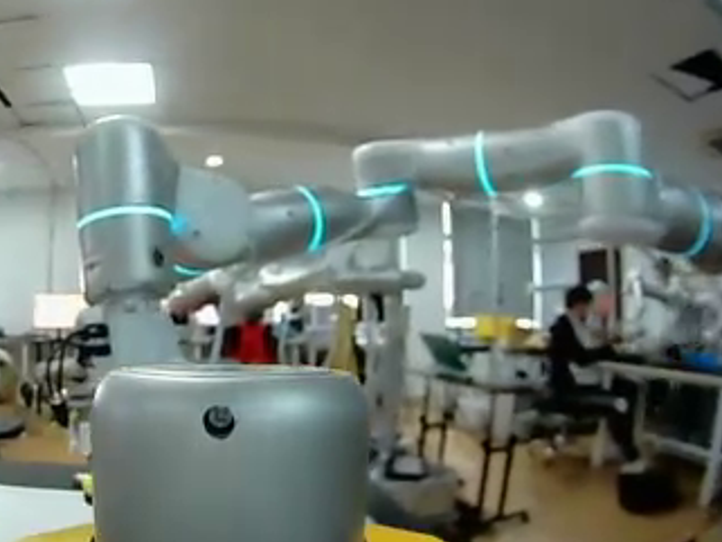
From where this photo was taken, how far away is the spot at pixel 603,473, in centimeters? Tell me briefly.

286 centimeters.

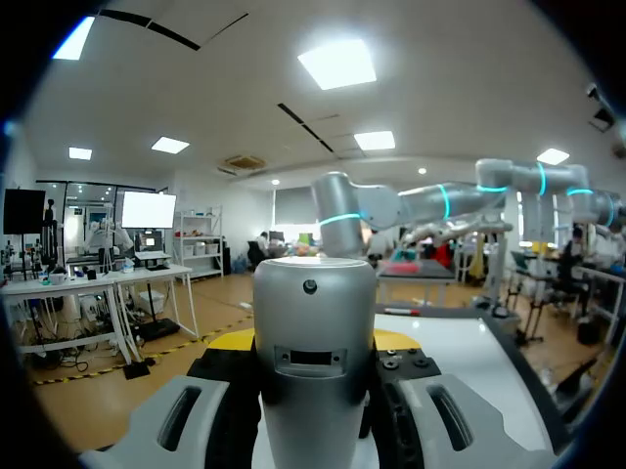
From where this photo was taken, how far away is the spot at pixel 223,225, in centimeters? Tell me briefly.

496 centimeters.

